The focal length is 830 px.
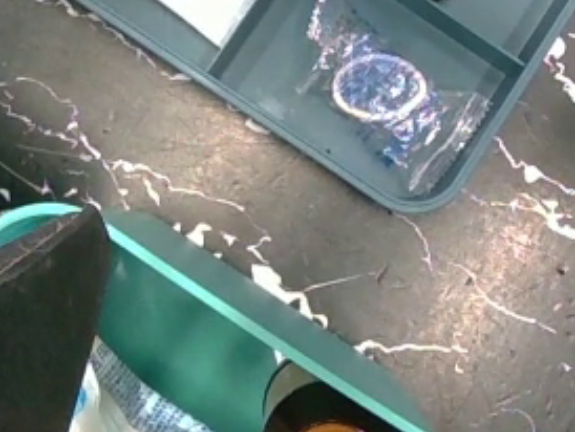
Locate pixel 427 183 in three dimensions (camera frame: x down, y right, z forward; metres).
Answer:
(-0.013, 0.057, 0.331)

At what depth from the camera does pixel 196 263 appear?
0.274 m

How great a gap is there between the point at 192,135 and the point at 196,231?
0.040 metres

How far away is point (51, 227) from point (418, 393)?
24.1cm

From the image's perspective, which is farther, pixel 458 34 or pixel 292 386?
pixel 458 34

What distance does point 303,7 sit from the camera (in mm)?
340

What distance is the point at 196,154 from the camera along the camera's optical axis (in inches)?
13.60

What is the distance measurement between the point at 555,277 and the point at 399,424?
15.3cm

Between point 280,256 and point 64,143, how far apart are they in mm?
100

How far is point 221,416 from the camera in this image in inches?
13.50

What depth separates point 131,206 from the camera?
34.6 centimetres

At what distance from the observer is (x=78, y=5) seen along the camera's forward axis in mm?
343

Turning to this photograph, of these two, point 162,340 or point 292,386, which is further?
point 162,340

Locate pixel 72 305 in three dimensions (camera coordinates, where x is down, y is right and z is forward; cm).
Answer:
(1.4, -3.4, 13.8)

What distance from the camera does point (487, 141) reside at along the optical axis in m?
0.319

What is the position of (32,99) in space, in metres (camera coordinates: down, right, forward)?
(-0.048, -0.104, 0.344)

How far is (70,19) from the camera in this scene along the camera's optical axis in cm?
34.3

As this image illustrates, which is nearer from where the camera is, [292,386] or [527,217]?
[292,386]

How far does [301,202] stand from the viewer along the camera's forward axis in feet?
1.136

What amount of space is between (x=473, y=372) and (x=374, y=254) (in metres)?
0.065

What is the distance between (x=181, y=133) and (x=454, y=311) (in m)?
0.136
